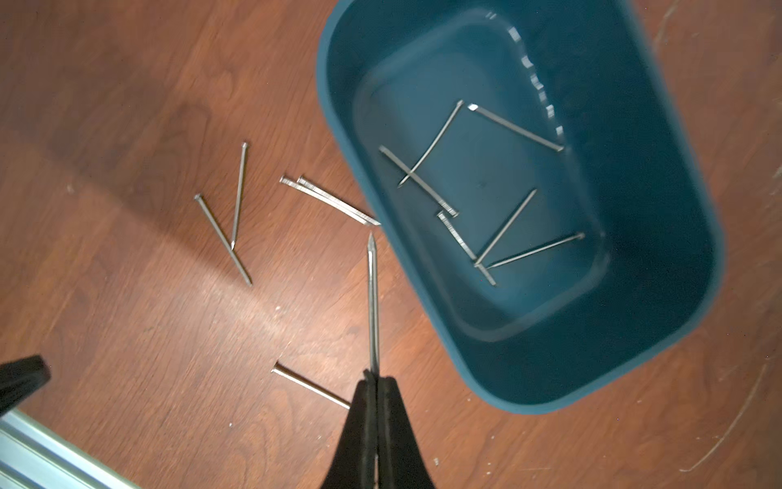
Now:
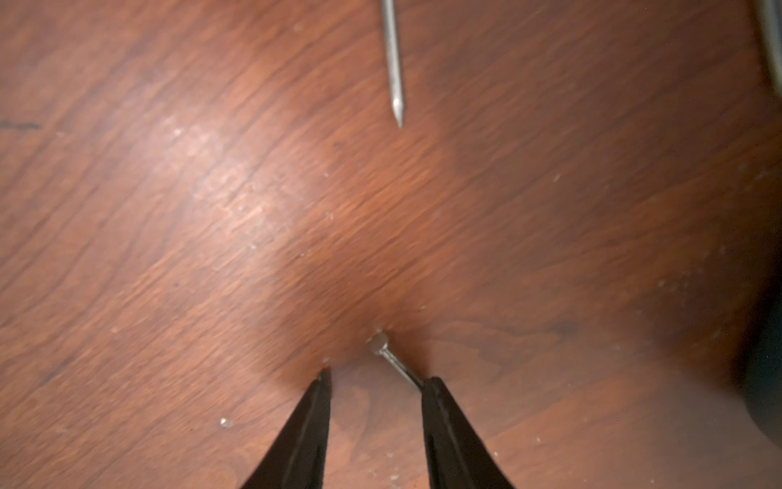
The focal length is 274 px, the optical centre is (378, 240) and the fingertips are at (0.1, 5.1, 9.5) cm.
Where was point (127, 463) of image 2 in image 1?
[197, 461]
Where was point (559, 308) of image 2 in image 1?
[345, 323]
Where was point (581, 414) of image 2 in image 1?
[395, 369]
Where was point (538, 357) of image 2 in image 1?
[351, 347]
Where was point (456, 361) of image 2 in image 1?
[315, 362]
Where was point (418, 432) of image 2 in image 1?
[317, 405]
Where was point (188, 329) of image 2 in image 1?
[207, 382]
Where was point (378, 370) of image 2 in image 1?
[280, 378]
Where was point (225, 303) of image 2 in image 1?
[217, 367]
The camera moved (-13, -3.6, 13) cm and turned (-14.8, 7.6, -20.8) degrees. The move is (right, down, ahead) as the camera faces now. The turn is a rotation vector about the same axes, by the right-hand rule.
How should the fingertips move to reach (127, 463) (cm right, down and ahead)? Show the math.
Same point in image 1: (197, 461)
Lens distortion: small, but non-square pixels can throw off triangulation
Depth ≈ 10.4 cm
Right of the camera ≈ -9.5 cm
Down from the camera ≈ 7.9 cm
From the fingertips = (right, down, depth) - fingertips = (-9.5, 7.9, 10.4) - (0.1, 5.1, 9.5) = (-9.6, 2.8, 0.9) cm
Would closing now pinch that exact spot? no
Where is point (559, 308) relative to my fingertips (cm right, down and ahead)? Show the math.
Same point in image 1: (345, 323)
Lens distortion: small
Corrected for the turn = (345, 323) rotated by (14.8, -7.6, 20.8) degrees = (295, 229)
Parallax in x = 295 - 559 = -264 px
Pixels from centre = 295 - 378 = -83 px
Depth = (focal length × move right - pixels from centre × move ahead) / parallax = (274 × (-13) - (-83) × 13) / (-264) = (-3562 - (-1079)) / (-264) = -2483 / (-264) = 9.4 cm
Right of the camera = (x - centre x) × depth / focal length = (559 - 378) × 9.4 / 274 = 6.2 cm
Down from the camera = (y - centre y) × depth / focal length = (308 - 240) × 9.4 / 274 = 2.3 cm
From the fingertips = (right, down, depth) - fingertips = (6.2, 2.3, 9.4) - (0.1, 5.1, 9.5) = (6.1, -2.8, -0.1) cm
Would closing now pinch that exact spot? no
